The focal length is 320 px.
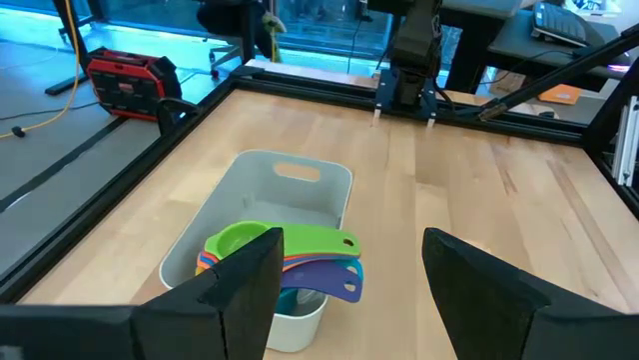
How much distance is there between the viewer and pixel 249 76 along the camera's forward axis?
701mm

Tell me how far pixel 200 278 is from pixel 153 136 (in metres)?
2.207

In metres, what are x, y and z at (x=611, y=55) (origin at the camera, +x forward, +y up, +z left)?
(0.514, 0.205, -0.464)

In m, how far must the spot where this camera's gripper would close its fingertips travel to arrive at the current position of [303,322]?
0.169

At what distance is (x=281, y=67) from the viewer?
0.773 m

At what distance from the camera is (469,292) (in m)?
0.078

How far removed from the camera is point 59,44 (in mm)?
2934

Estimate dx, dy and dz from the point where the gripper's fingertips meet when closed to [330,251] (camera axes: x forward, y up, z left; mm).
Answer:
(172, -40, 3)

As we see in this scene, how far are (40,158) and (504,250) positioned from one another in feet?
7.353

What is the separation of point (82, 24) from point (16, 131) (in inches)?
80.41

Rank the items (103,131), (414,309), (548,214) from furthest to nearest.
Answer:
1. (103,131)
2. (548,214)
3. (414,309)

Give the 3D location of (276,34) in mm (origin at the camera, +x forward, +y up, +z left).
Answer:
(2301, 1061, 332)

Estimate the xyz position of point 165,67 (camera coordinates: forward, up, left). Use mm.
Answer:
(1934, 696, 948)

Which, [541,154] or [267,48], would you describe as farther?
[267,48]

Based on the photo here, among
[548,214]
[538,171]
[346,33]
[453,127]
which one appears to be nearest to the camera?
[548,214]

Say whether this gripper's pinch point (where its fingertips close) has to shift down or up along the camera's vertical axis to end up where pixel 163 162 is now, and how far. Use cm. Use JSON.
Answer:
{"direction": "up", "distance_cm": 5.0}

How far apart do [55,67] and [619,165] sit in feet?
11.592

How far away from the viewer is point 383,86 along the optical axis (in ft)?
2.261

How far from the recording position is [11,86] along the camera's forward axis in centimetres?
232.6

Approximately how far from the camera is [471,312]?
77 millimetres

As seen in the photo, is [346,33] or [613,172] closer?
[613,172]

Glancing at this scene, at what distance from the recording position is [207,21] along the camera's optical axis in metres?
2.152

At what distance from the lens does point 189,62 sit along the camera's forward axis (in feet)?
9.276

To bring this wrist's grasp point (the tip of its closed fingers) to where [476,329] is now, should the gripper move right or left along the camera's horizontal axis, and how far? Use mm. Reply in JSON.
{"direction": "right", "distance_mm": 26}

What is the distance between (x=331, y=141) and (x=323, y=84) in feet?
0.644

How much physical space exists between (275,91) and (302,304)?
0.480 metres

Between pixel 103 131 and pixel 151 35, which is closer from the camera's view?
pixel 103 131
